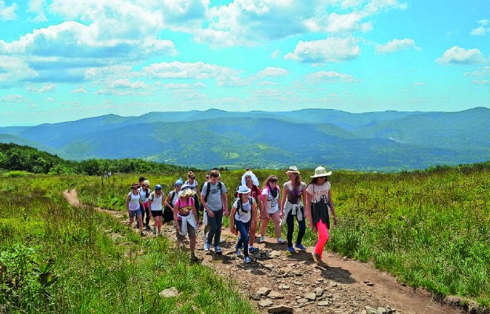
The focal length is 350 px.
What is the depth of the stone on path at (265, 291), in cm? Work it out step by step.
Opposite edges: (257, 290), (270, 292)
Actual size ≈ 25.3 cm
Size in the image = √((270 − 257)² + (292 − 290)²) = 13 px
Depth = focal length × actual size / size in the image = 350 × 25.3 / 13 = 681.2 cm
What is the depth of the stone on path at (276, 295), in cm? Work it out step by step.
Opposite edges: (268, 294), (283, 297)
Actual size ≈ 30.5 cm
Size in the image = √((283 − 268)² + (297 − 294)²) = 15 px
Depth = focal length × actual size / size in the image = 350 × 30.5 / 15 = 711.7 cm
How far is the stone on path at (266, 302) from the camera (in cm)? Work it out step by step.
Opposite edges: (258, 303), (273, 301)
Actual size ≈ 26.5 cm
Size in the image = √((273 − 258)² + (303 − 301)²) = 15 px
Depth = focal length × actual size / size in the image = 350 × 26.5 / 15 = 618.3 cm
